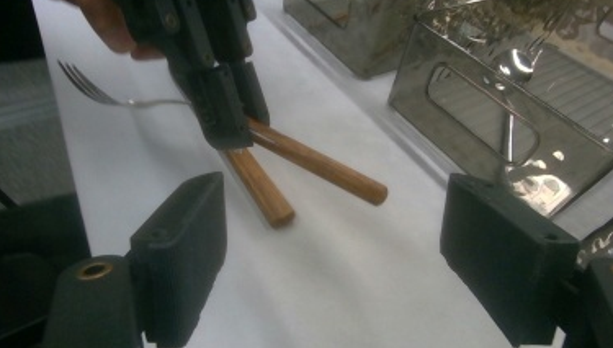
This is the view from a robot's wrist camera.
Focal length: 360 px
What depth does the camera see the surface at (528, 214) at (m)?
about 0.077 m

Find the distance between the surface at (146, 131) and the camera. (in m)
about 0.252 m

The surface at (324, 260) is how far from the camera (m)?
about 0.204 m

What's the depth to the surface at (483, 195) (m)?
about 0.086 m

